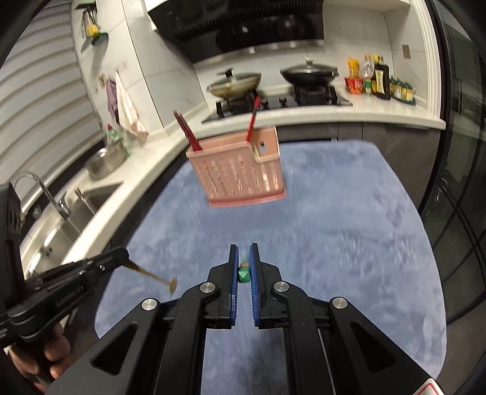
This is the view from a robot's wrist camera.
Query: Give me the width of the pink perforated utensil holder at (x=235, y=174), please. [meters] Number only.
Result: 0.177
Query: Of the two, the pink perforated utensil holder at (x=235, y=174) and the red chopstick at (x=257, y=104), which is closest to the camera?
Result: red chopstick
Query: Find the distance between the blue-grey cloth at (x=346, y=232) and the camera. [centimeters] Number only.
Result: 30.6
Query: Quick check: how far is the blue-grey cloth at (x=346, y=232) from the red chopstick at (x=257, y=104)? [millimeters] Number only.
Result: 295
